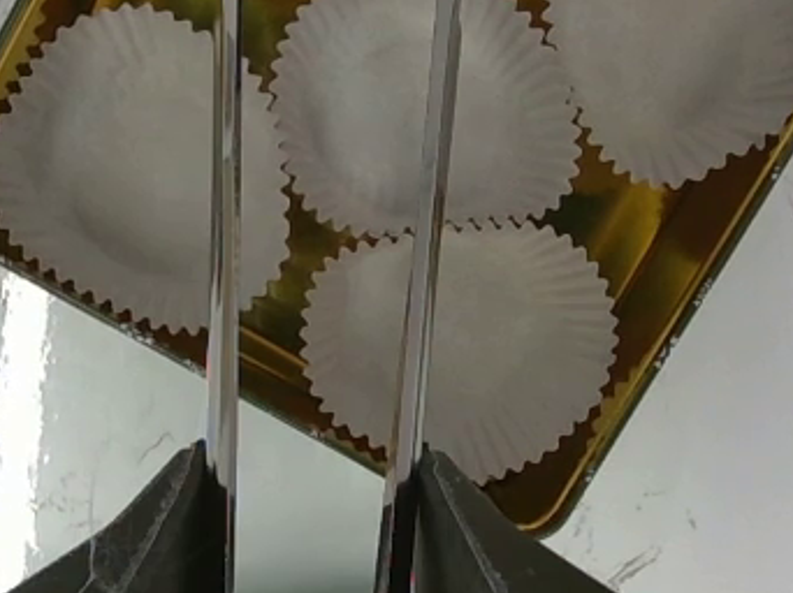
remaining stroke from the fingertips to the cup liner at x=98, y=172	10 cm
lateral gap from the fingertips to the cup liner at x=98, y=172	left 5 cm
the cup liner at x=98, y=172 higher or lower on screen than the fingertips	higher
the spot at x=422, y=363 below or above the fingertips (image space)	above
